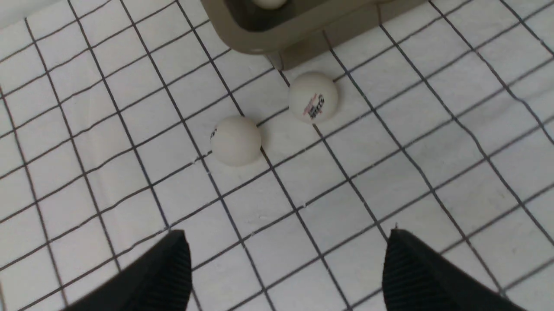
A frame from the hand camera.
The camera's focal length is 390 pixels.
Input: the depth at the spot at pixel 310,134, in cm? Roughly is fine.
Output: Approximately 32 cm
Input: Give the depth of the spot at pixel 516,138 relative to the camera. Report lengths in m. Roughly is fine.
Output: Approximately 0.30 m
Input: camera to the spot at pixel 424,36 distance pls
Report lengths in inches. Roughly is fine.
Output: Approximately 13 in
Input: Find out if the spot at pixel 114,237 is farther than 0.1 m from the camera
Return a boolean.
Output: True
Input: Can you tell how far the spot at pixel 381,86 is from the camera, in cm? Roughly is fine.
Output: Approximately 33 cm
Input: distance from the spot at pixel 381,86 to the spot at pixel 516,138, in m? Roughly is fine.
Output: Approximately 0.11 m
